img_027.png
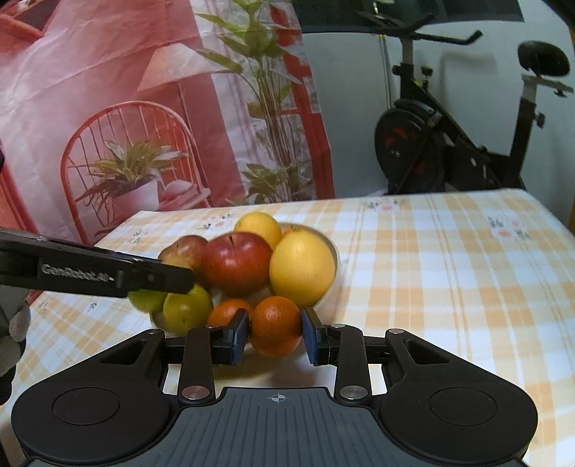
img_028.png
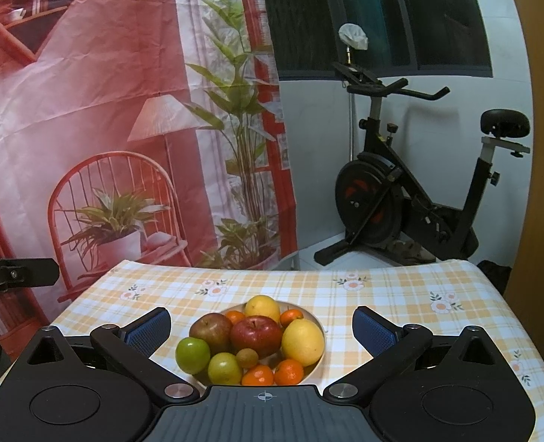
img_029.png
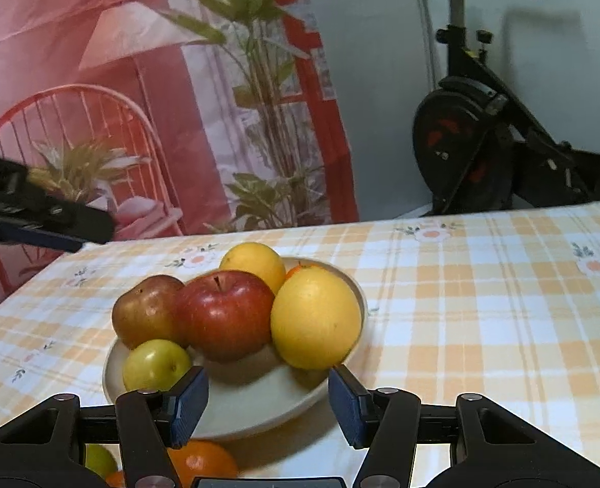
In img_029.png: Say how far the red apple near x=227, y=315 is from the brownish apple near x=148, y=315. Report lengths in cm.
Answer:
6.7 cm.
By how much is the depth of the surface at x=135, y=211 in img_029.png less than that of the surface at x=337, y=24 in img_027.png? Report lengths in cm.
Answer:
34.9 cm.
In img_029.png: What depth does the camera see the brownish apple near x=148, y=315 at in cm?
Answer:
25.3 cm.
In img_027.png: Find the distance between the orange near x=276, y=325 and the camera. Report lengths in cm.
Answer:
13.4 cm.
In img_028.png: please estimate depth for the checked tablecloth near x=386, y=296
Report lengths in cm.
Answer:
45.3 cm.
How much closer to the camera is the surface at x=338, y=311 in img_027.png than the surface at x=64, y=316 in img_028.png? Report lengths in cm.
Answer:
26.0 cm.
